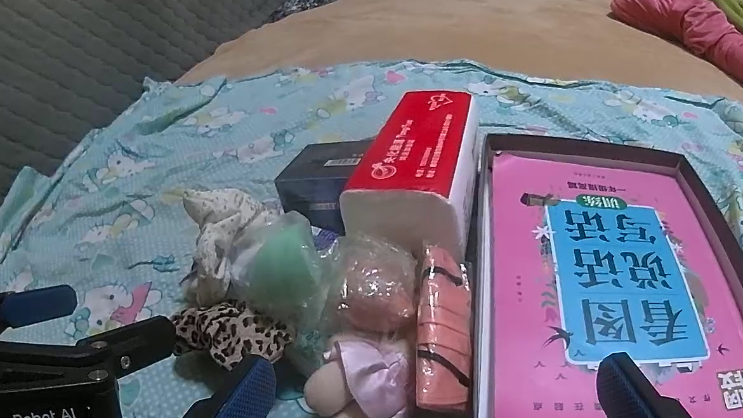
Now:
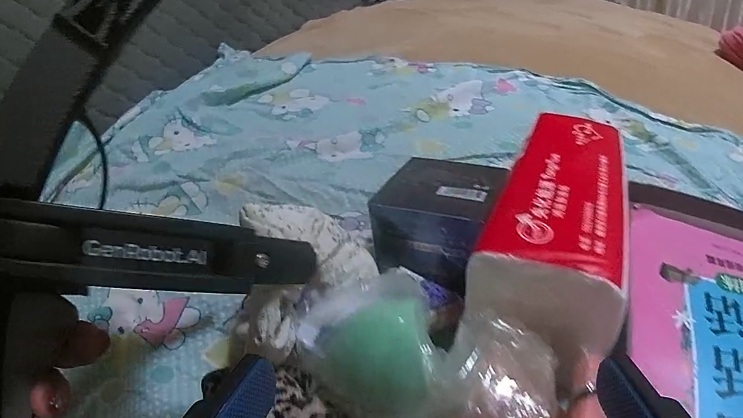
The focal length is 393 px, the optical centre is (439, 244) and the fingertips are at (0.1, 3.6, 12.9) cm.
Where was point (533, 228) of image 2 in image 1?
[382, 170]
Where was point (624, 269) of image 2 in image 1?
[453, 186]
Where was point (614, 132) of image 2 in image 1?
[465, 96]
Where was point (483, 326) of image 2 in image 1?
[353, 241]
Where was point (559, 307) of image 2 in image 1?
[413, 222]
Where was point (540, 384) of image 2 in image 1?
[397, 272]
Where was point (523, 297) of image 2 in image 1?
[386, 220]
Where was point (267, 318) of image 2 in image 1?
[209, 259]
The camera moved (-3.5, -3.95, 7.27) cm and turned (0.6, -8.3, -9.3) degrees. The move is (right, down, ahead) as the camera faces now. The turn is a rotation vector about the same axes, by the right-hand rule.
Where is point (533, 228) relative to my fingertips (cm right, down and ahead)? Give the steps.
In image 1: (382, 170)
Lens distortion: small
Without the rotation = (382, 170) rotated by (-0.6, 8.3, 9.3) degrees = (451, 171)
Parallax in x = 451 - 533 = -82 px
Pixels from centre = 451 - 439 = 12 px
Depth = (focal length · move right - pixels from centre · move ahead) / parallax = (393 · (-3.5) - 12 · 7.27) / (-82) = (-1375.5 - 87.24) / (-82) = -1462.74 / (-82) = 17.8 cm
Right of the camera = (x - centre x) · depth / focal length = (533 - 439) · 17.8 / 393 = 4.3 cm
Down from the camera = (y - centre y) · depth / focal length = (228 - 244) · 17.8 / 393 = -0.7 cm
From the fingertips = (right, down, depth) - fingertips = (4.3, -0.7, 17.8) - (0.1, 3.6, 12.9) = (4.2, -4.3, 4.9) cm
Between the fingers? no
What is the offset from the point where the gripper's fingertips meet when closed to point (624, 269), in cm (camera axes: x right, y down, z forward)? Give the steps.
In image 1: (453, 186)
Lens distortion: too large to triangulate
Depth ≈ 16.1 cm
Right of the camera ≈ 8.2 cm
Down from the camera ≈ 1.1 cm
From the fingertips = (right, down, depth) - fingertips = (8.2, 1.1, 16.1) - (0.1, 3.6, 12.9) = (8.1, -2.5, 3.2) cm
Between the fingers? no
